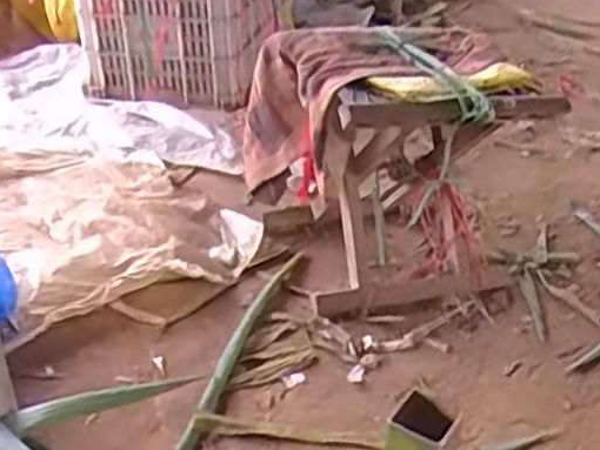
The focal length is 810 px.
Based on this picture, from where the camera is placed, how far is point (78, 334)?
3.490 ft

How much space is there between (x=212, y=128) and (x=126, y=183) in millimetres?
289

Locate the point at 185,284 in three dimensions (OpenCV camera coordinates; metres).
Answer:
(-0.163, 0.085, 1.143)

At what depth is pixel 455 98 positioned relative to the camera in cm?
102.1

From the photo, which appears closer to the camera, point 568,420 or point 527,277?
point 568,420

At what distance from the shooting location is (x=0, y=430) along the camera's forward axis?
1.966 ft

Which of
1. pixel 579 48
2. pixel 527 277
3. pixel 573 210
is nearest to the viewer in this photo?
pixel 527 277

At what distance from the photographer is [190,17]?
5.145ft

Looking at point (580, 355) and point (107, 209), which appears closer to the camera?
point (580, 355)

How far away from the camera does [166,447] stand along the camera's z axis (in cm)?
91.5

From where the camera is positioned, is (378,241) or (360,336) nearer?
(360,336)

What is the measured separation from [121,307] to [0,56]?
850 millimetres

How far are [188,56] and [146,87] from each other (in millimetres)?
130

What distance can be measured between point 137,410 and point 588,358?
0.599 metres

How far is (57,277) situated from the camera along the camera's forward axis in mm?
1080

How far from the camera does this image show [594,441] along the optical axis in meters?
0.950

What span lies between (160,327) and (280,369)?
0.183m

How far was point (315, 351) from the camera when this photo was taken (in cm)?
106.2

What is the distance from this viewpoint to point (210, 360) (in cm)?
101.6

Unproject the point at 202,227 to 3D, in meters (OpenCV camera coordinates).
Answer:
(-0.150, 0.004, 1.242)

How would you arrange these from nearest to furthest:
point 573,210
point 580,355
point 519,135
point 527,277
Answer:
point 580,355, point 527,277, point 573,210, point 519,135

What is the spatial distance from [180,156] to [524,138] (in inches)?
27.46

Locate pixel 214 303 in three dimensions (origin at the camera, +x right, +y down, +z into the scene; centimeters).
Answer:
(-12.2, 11.2, 114.7)
